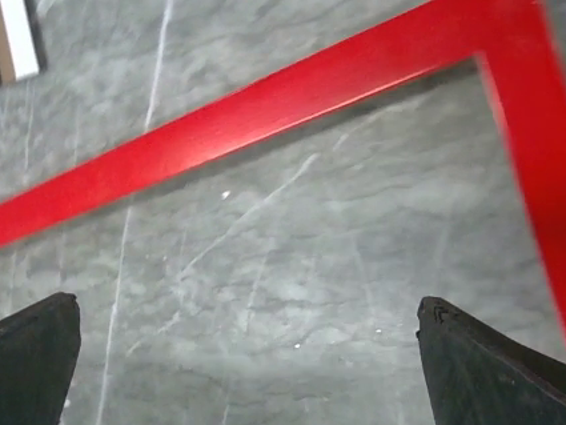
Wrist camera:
### Along the viewing direction, how far away is the spot at x=233, y=48? Reply in plain English.
It's 0.241 m away.

### How far does the camera sit from the spot at x=386, y=45? Reply in plain English.
It's about 0.187 m away.

### Identify the one closer to the camera: the spot at x=75, y=317 or the spot at x=91, y=53. Reply in plain English.
the spot at x=75, y=317

### is the spot at x=518, y=99 further away than 0.31 m from cam
Answer yes or no.
No.

